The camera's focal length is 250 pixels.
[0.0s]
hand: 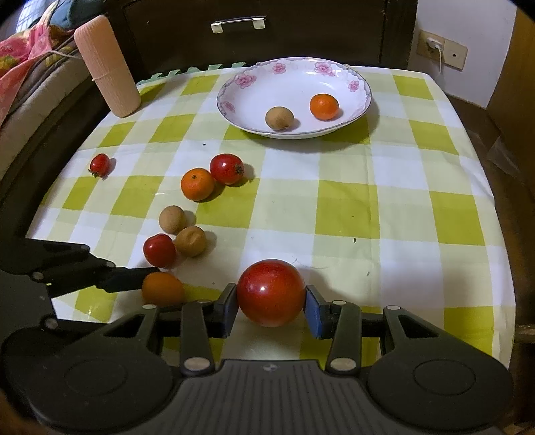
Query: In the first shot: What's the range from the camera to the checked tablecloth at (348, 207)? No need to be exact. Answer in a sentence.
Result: The camera is 21cm from the checked tablecloth at (348, 207).
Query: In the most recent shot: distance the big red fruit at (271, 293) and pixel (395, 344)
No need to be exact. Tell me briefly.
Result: Close to 7cm.
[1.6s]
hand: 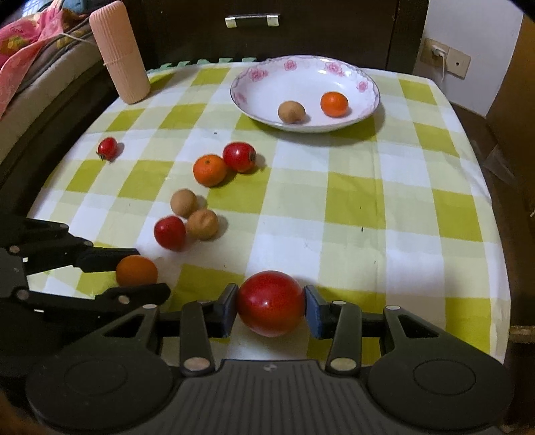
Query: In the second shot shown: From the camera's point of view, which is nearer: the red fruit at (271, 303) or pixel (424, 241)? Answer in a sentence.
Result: The red fruit at (271, 303) sits closer.
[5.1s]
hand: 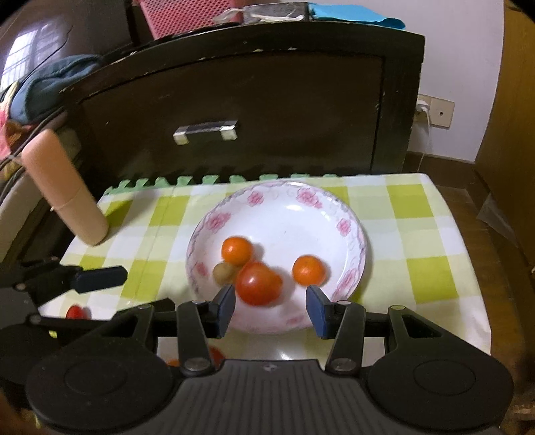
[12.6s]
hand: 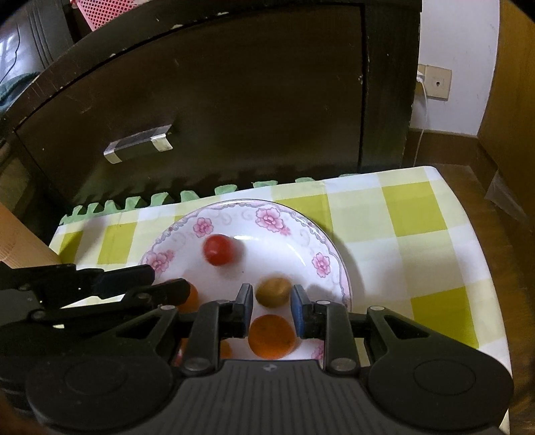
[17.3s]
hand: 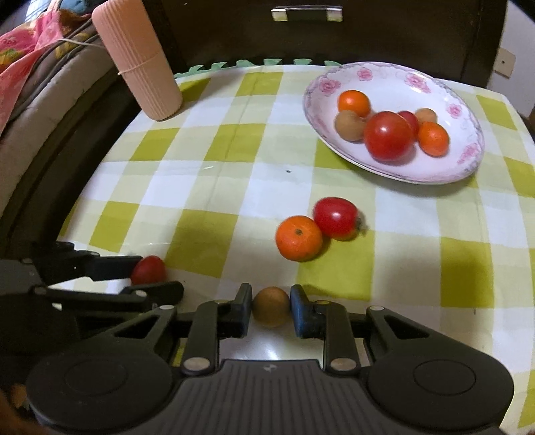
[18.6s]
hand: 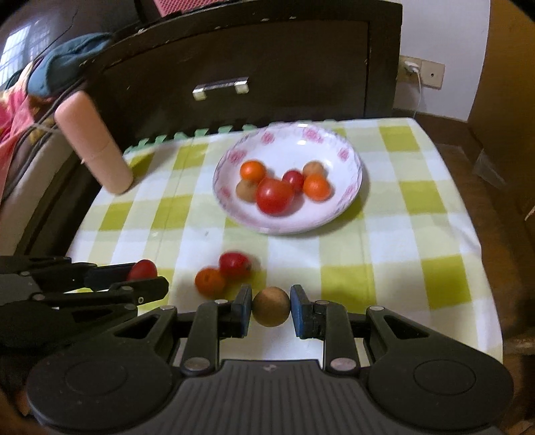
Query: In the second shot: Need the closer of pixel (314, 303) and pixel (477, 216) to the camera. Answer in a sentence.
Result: Pixel (314, 303) is closer to the camera.
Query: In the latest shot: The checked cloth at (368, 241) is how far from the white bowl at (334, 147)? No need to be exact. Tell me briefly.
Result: Around 13cm.
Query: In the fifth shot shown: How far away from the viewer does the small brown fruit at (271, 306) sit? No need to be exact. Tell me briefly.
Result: Approximately 13cm.
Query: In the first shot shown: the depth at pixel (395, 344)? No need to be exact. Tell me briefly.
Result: Close to 6cm.
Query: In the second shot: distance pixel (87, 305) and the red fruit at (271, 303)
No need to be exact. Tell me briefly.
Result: About 9cm, straight-line.
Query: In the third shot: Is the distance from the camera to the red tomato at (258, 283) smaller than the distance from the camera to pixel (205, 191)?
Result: yes
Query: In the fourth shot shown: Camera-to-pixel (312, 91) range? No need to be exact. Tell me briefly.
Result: 18cm or so.
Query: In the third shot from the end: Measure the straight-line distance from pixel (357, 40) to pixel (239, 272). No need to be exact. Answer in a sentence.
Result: That's roughly 21cm.
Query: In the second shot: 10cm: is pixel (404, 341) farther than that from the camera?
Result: no
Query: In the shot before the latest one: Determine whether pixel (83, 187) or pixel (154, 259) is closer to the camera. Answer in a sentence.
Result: Pixel (154, 259) sits closer.
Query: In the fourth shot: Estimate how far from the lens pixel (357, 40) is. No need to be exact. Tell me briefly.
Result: 14cm.
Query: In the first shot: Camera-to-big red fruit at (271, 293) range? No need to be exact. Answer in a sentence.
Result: It's roughly 12cm from the lens.
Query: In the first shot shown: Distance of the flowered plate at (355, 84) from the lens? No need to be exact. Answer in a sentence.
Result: It's roughly 26cm from the lens.
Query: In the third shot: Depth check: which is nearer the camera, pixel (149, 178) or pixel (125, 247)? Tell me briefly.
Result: Pixel (125, 247), I think.
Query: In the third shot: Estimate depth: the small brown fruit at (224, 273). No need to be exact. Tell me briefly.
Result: Estimated at 24cm.
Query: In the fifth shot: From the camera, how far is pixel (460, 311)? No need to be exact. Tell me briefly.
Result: Close to 14cm.
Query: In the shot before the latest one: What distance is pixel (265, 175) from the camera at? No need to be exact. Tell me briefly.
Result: Around 22cm.
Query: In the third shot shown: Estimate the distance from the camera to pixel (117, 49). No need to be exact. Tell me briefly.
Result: Looks like 40cm.
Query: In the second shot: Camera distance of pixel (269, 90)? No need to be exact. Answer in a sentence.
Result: The depth is 30cm.
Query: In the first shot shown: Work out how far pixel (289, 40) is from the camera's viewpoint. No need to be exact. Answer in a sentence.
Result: Pixel (289, 40) sits about 31cm away.
